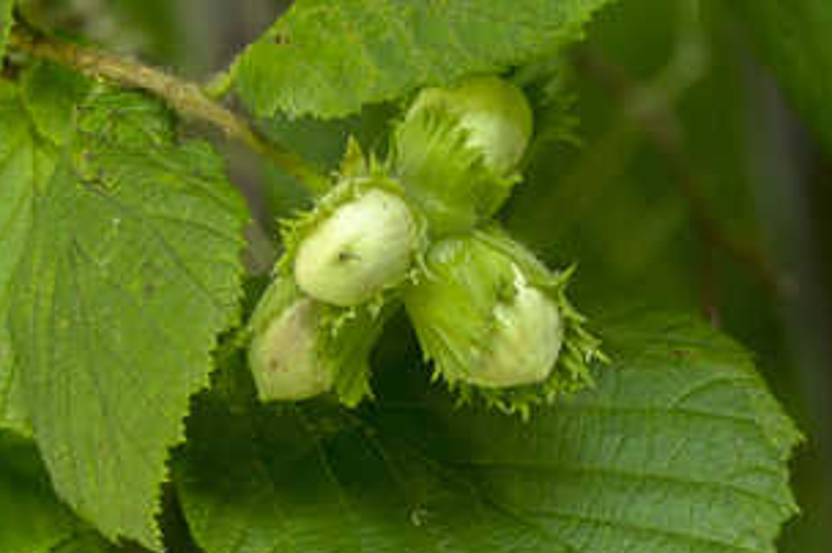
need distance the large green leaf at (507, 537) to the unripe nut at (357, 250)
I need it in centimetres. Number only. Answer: 5.5
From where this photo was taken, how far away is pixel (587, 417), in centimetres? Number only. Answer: 32.7
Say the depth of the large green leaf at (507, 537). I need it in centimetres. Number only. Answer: 32.0
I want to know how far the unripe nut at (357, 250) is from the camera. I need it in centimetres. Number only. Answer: 28.2
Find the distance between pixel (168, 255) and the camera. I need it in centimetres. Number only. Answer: 29.4
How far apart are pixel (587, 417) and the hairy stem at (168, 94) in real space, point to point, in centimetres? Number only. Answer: 7.1
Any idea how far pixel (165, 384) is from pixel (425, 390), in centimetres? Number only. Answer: 4.9
